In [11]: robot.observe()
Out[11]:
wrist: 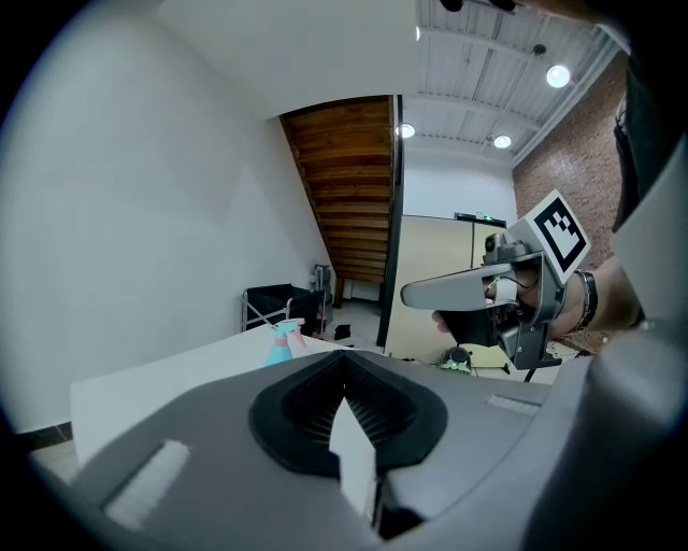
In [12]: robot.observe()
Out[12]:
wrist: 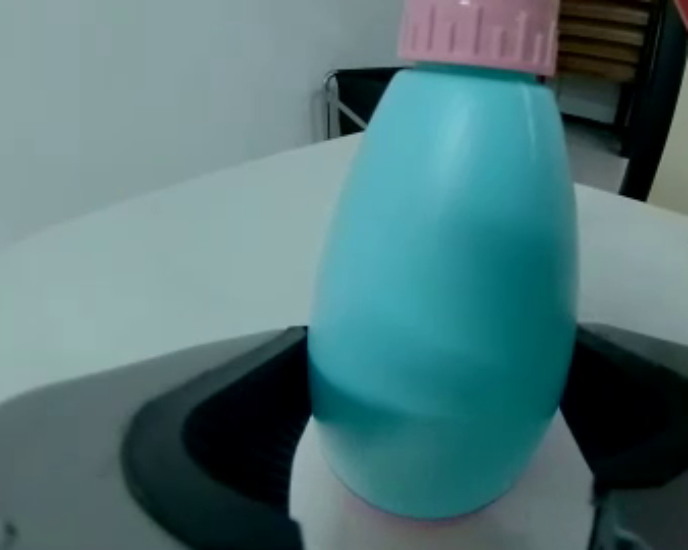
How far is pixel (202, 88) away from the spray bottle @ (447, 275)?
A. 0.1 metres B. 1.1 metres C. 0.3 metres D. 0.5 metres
B. 1.1 metres

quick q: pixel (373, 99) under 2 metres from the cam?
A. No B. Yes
B. Yes

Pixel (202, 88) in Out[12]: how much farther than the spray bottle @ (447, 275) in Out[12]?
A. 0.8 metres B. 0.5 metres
A. 0.8 metres

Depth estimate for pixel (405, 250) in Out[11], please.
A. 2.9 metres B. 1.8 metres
B. 1.8 metres

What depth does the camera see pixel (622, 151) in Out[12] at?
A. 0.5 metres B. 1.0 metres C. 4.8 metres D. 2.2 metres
D. 2.2 metres

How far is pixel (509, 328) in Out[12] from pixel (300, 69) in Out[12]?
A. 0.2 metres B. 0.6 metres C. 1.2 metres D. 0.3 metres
C. 1.2 metres

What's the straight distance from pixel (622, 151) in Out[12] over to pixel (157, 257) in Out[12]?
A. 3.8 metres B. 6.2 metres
A. 3.8 metres

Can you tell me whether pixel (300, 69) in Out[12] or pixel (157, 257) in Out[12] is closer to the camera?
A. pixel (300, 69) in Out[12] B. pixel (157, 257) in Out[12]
B. pixel (157, 257) in Out[12]

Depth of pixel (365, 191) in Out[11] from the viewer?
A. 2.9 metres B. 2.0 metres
B. 2.0 metres

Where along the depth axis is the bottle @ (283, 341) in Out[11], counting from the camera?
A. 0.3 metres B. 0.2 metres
A. 0.3 metres

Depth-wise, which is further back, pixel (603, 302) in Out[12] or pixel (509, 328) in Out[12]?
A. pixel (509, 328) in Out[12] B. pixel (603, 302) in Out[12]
B. pixel (603, 302) in Out[12]

